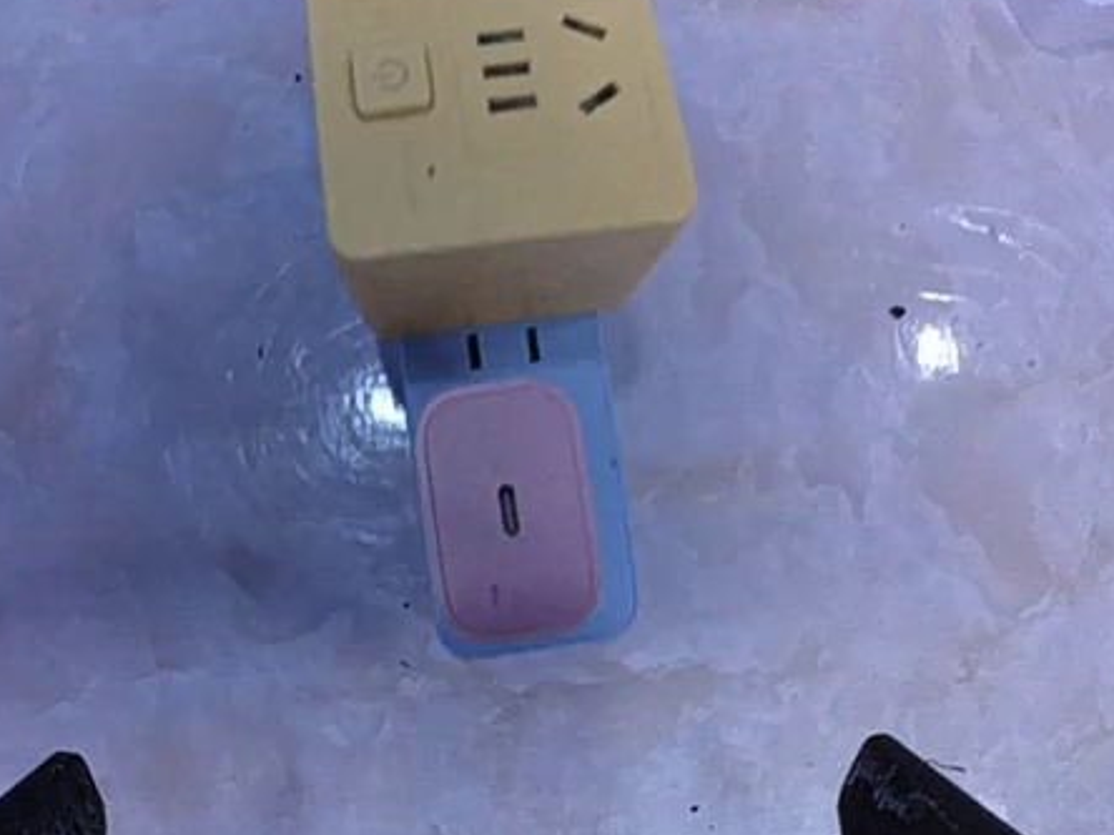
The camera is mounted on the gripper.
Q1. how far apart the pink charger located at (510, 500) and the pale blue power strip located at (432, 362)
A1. Around 5.5 centimetres, point to point.

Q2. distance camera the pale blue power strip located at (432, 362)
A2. I'd estimate 19.0 centimetres.

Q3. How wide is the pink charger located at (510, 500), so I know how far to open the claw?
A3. Around 2.7 centimetres, I'd say.

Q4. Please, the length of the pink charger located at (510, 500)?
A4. Approximately 4.2 centimetres.

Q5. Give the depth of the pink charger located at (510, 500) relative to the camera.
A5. It's 14.2 centimetres away.

